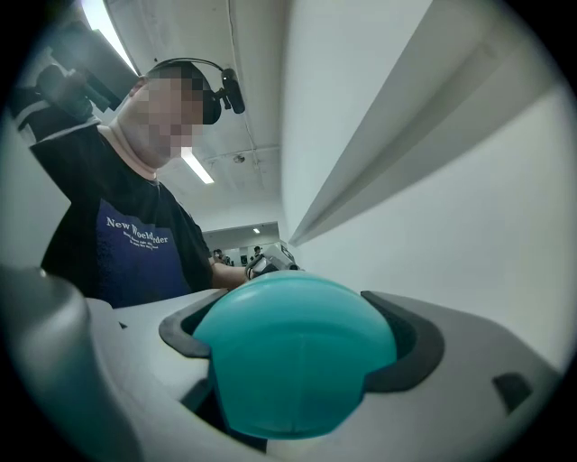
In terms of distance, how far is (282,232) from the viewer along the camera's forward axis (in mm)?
3347

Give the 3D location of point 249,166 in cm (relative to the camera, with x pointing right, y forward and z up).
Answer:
(-92.1, 271.1, 130.2)

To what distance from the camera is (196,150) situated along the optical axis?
188.2cm

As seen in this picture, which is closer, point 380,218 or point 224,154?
point 380,218

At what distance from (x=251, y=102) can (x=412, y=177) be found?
1917 millimetres

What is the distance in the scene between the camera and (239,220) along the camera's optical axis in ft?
11.20

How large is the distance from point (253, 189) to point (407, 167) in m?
3.66

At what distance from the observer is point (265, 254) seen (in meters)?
0.29

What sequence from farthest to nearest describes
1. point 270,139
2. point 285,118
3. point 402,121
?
point 270,139, point 285,118, point 402,121

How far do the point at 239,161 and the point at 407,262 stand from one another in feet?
7.92

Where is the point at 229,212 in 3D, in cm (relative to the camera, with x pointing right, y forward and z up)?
(-168.1, 345.1, 39.5)

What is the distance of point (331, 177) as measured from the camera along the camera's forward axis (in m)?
0.50

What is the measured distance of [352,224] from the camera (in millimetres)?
654

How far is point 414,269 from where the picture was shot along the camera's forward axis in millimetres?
318

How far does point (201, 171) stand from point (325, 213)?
221.8 centimetres

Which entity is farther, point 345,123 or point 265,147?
point 265,147

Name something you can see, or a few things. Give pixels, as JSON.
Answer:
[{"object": "teal dome", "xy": [294, 353]}]

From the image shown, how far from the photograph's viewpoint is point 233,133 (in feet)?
6.24
